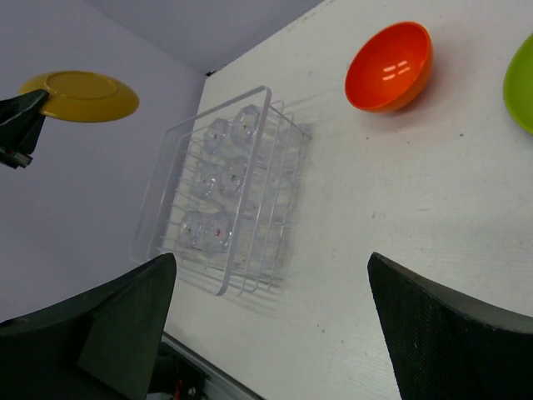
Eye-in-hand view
**Pulling the orange bowl at (x=389, y=71) toward the side edge of the photo it's farthest from: left or right?
[A] left
[B] right**
[A] left

**Would you need to subtract from the orange bowl at (x=389, y=71)'s x-coordinate to reach the centre's x?
[A] yes
[B] no**
[A] yes

